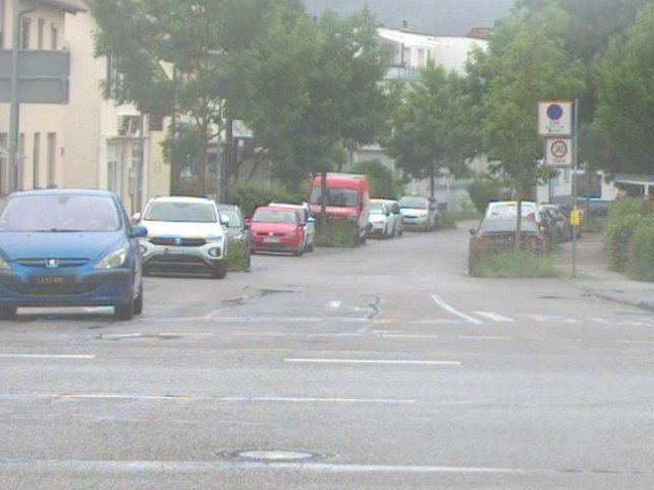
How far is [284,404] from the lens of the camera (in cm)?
2455

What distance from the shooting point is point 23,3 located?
258 ft

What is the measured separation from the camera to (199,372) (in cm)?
2680

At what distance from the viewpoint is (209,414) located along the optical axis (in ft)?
77.4

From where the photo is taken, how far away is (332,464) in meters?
20.7

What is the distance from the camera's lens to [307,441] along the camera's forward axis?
21.8m

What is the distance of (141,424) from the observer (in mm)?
22583

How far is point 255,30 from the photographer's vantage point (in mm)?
77325
